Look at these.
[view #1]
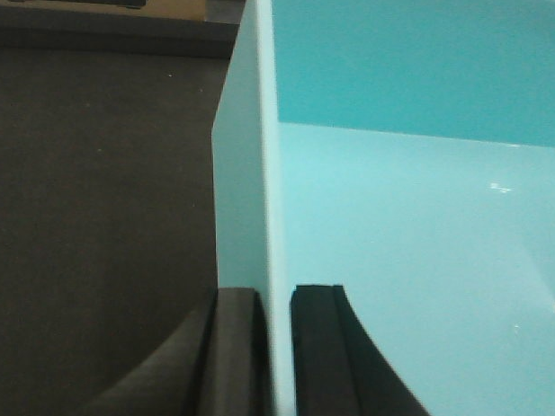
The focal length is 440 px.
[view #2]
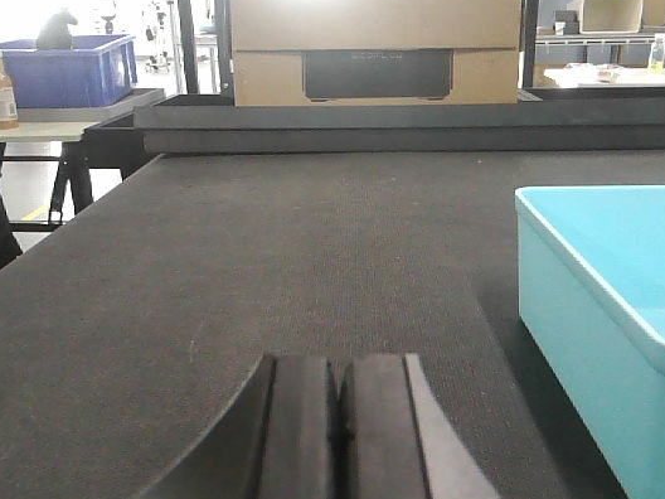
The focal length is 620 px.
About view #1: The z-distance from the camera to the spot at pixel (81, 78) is 733 mm.
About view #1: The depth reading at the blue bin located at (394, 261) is 233 mm.
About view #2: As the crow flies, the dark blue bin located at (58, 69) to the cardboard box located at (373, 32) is 1028 mm.
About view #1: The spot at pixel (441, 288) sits 236 mm from the camera.
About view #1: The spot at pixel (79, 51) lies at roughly 768 mm from the camera.
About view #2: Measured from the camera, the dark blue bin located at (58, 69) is 1693 mm away.
